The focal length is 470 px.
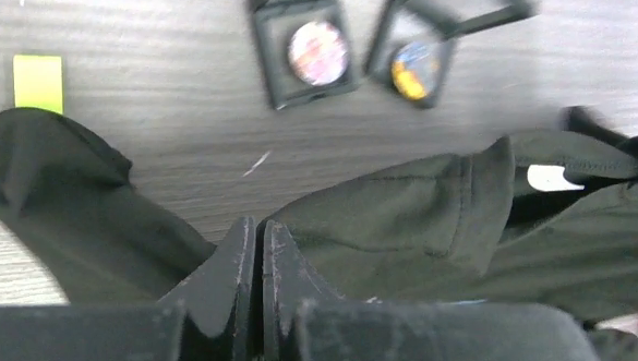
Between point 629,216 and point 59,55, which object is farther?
point 629,216

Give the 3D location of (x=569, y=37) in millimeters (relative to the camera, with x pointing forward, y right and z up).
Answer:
(482, 241, 139)

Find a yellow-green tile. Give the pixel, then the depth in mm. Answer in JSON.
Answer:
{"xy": [37, 83], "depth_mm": 247}

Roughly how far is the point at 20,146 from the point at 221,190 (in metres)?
0.130

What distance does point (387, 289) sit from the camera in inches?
11.09

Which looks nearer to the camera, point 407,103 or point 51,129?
point 51,129

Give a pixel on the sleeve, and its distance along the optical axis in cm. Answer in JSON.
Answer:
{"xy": [75, 204], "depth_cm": 23.6}

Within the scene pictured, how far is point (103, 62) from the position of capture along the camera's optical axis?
27.5cm

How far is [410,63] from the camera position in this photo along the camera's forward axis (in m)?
0.371

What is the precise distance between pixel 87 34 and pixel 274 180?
0.507 feet

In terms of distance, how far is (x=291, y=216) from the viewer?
248 mm

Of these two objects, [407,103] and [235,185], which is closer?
[235,185]

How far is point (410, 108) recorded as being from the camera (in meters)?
0.393

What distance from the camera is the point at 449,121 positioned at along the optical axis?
16.30 inches

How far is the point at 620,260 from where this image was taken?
31.7 cm

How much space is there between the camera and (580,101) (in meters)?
0.496

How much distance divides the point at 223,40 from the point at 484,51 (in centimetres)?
24.0

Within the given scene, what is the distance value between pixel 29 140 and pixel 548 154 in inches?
10.98

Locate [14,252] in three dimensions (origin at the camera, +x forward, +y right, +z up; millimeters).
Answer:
(258, -179, -42)
